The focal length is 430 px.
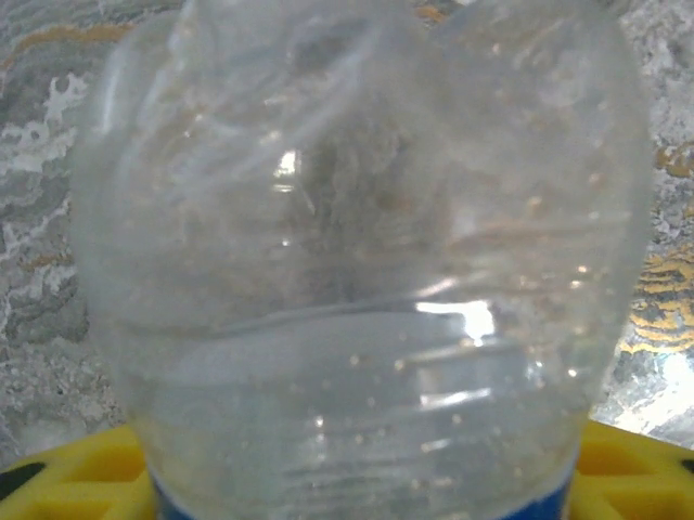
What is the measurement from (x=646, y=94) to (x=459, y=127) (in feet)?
0.136

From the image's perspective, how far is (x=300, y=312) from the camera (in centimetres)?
8.2

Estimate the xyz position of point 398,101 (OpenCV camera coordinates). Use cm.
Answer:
(1.0, -3.3, 8.8)

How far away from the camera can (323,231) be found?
0.084 m

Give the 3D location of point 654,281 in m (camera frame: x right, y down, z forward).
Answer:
(0.068, 0.005, 0.095)

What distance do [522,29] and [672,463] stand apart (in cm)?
8.3

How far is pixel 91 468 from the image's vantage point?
66mm

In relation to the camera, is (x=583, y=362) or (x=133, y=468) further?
(x=583, y=362)

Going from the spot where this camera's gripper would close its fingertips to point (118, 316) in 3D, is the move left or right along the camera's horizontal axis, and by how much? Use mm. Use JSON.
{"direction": "left", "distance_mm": 48}

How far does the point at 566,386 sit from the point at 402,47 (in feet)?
0.264

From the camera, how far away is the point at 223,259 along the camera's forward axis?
0.082 metres

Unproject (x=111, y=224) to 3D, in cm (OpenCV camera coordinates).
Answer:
(-4.8, -0.7, 8.4)

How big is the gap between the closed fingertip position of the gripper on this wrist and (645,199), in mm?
80

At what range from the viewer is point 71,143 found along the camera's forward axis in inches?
3.39

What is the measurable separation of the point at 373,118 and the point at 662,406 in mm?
94

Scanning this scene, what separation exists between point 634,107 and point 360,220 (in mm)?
65

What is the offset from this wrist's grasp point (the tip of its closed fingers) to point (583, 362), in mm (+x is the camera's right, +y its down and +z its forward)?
(50, -12, 1)

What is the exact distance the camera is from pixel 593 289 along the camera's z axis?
91 mm

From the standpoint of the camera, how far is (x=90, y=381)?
92 millimetres

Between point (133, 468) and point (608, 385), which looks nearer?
point (133, 468)

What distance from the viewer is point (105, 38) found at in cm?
8.4

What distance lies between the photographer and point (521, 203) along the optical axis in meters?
0.088

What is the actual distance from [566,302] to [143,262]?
0.286ft
